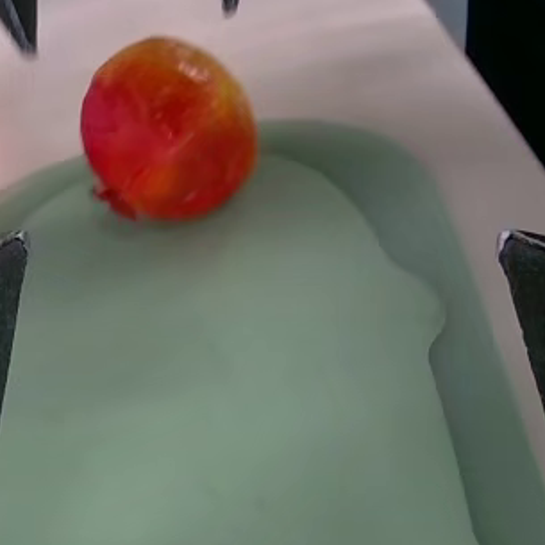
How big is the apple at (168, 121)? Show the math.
Real span ≈ 6.7 cm
Edges: (168, 38), (168, 220)
Span in pixels = 220 − 38 = 182 px
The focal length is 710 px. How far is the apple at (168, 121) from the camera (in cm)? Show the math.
Distance = focal length × real span / span in pixels = 710 × 6.7 / 182 = 26.1 cm
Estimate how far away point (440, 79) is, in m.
0.32
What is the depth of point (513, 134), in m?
0.28
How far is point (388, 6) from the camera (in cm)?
36.8
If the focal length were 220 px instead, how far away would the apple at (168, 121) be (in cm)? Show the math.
Distance = focal length × real span / span in pixels = 220 × 6.7 / 182 = 8.1 cm
